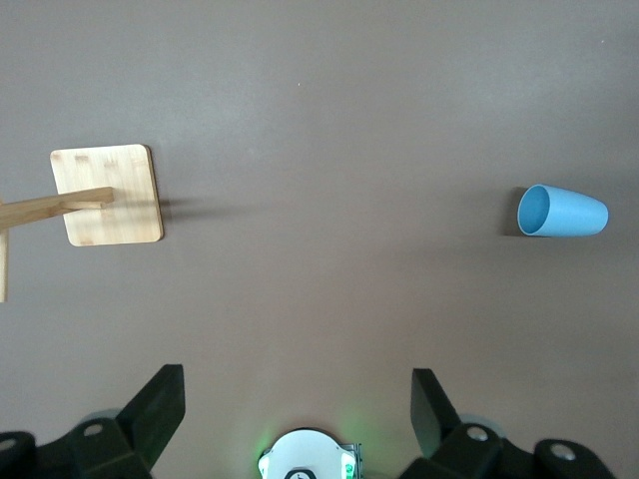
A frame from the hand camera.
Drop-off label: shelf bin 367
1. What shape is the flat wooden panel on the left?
Roughly square with rounded corners
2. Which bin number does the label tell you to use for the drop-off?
Bin 367
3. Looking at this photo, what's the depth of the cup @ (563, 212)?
around 564 millimetres
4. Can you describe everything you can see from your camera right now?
I see a plain grey-brown surface with a light blue cup lying on its side at the right and a wooden item with a flat panel and bars at the left edge. Along the bottom are two black gripper parts, with a white device between them that glows green.
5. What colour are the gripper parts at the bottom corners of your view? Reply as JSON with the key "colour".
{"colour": "black"}
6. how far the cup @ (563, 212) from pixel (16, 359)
around 981 millimetres
